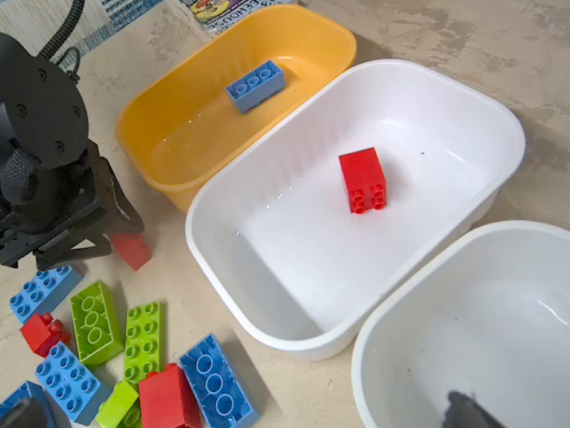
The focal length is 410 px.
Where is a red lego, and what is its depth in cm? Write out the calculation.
Position in the image: (172, 419)
Opposite edges: (142, 416), (192, 394)
Size in pixels = √((192 − 142)² + (416 − 394)²) = 55 px
Real size ≈ 3.7 cm
Depth = focal length × real size / size in pixels = 410 × 3.7 / 55 = 27.6 cm
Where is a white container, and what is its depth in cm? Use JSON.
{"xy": [301, 263], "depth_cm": 35.1}
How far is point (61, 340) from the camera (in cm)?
36.6
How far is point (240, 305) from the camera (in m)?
0.290
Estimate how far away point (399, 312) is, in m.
0.252
